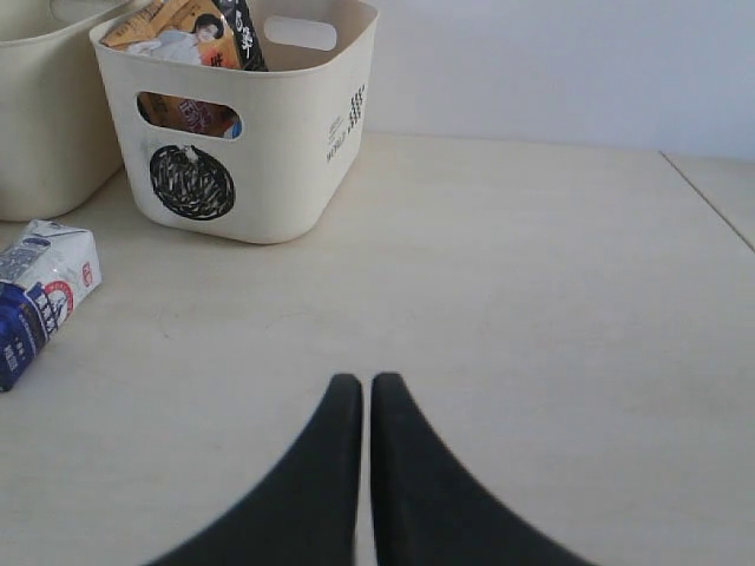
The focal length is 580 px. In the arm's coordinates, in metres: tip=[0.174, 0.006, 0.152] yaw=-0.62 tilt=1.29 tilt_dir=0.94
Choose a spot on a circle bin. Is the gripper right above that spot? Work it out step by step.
Circle bin: at (300, 111)
Going straight down, the gripper lands: below the image
Offset right in the image ~ -0.044 m
Offset up in the image ~ 0.301 m
Image right, in the arm's axes = (cos(yaw), sin(yaw)) = (cos(-0.62), sin(-0.62)) = (0.814, -0.581)
Image up, in the arm's axes = (-sin(yaw), cos(yaw)) = (0.581, 0.814)
Move = offset right * image right + offset up * image up = -0.044 * (0.814, -0.581) + 0.301 * (0.581, 0.814) = (0.139, 0.271) m
Target = tip + move = (0.174, 0.006) + (0.139, 0.271) = (0.313, 0.277) m
Length of the move = sqrt(0.139**2 + 0.271**2) = 0.305 m
Lined up (within 0.02 m)? 0.305 >= 0.02, so no
